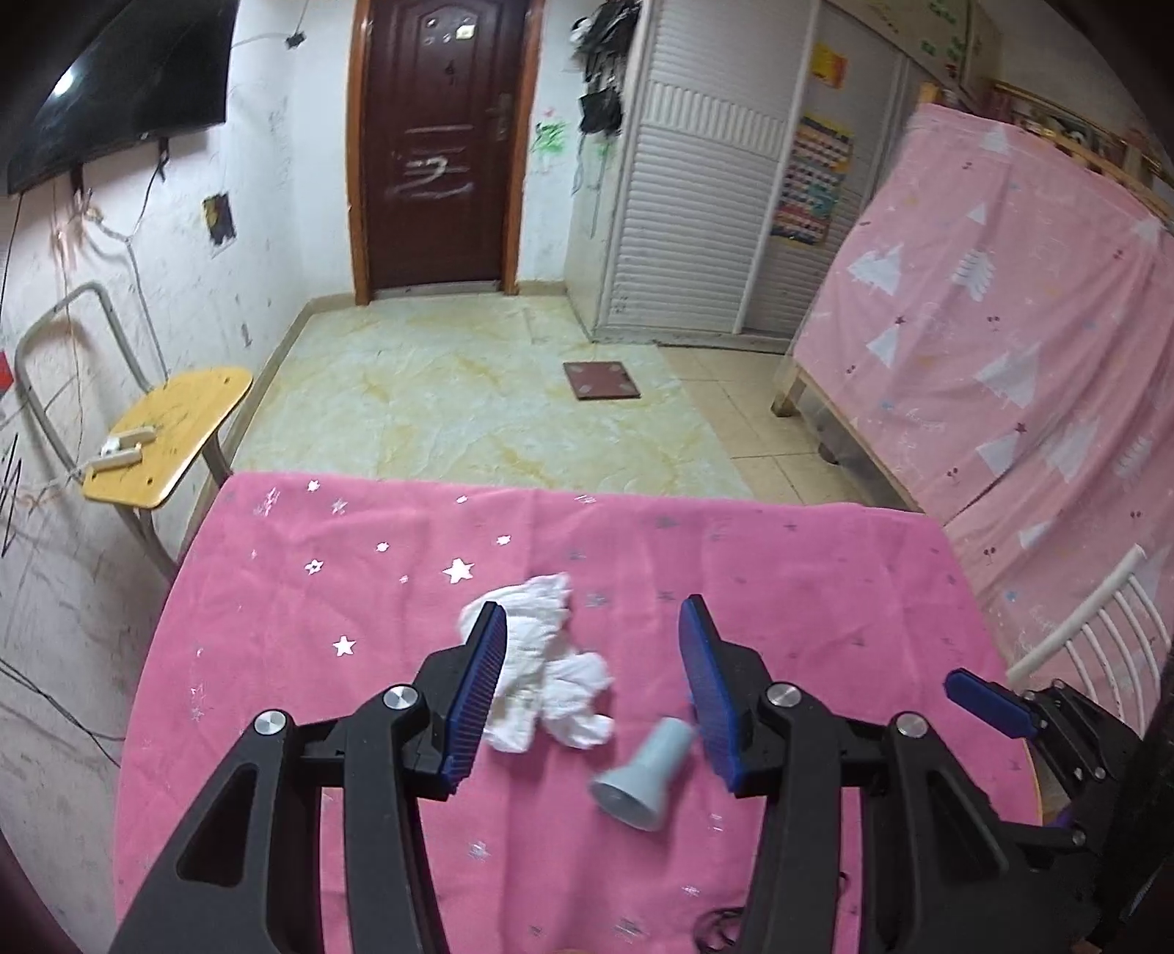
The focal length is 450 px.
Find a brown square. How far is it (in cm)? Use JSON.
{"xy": [602, 380], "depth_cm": 177.5}
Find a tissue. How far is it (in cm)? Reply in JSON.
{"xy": [547, 672], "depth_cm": 18.8}
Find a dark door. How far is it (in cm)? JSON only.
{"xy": [437, 147], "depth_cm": 161.7}
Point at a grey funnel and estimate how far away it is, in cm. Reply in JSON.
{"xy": [646, 771], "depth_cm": 15.7}
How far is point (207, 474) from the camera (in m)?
1.035
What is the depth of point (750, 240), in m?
1.724
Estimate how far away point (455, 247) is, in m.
2.052
